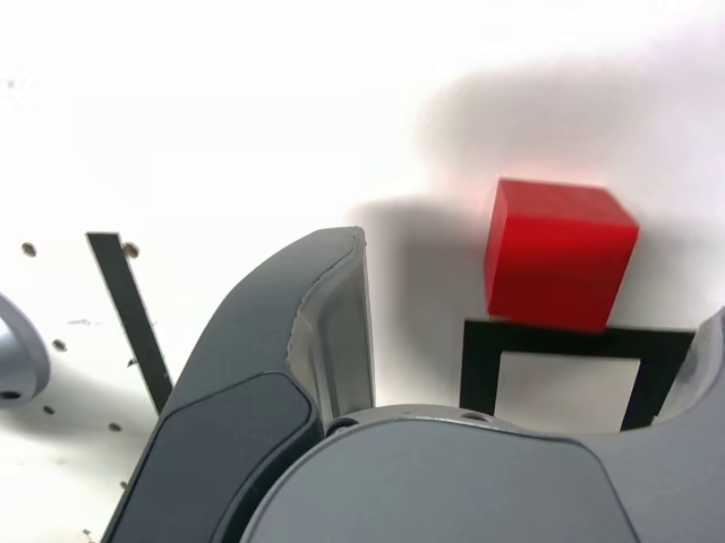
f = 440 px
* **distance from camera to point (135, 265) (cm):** 22.9
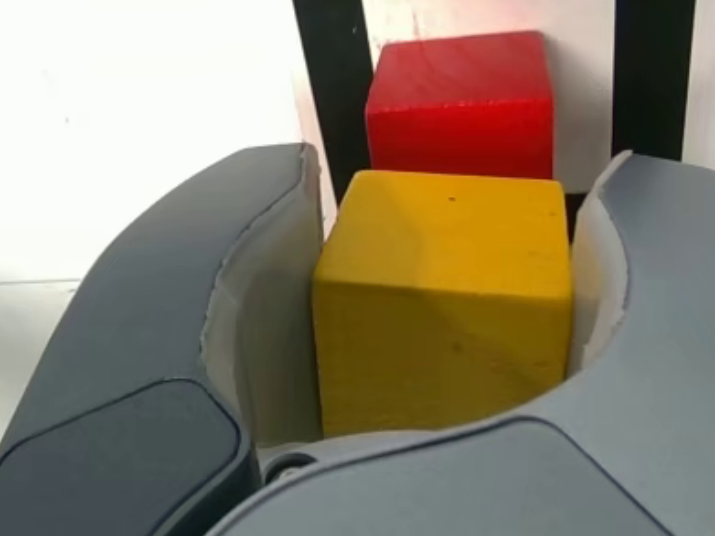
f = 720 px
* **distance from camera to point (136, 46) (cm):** 19.3
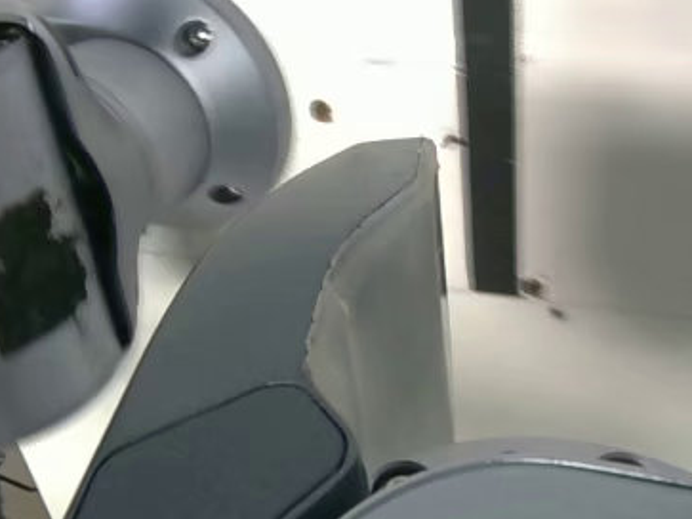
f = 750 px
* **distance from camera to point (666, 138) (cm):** 23.1
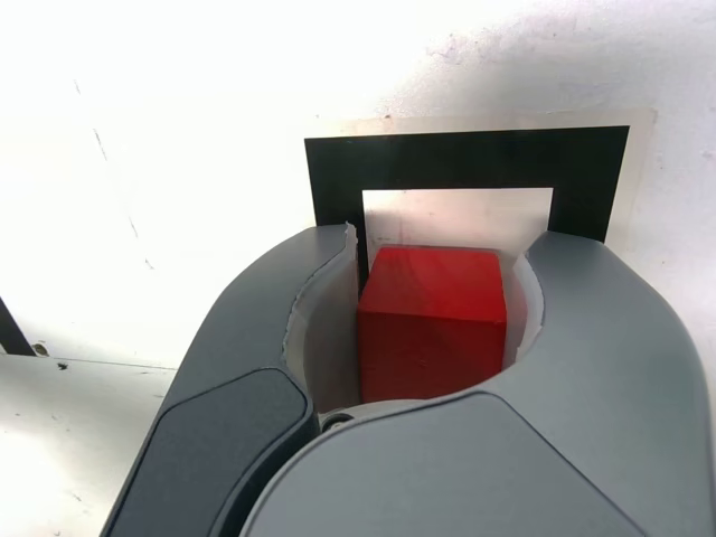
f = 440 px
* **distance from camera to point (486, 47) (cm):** 12.1
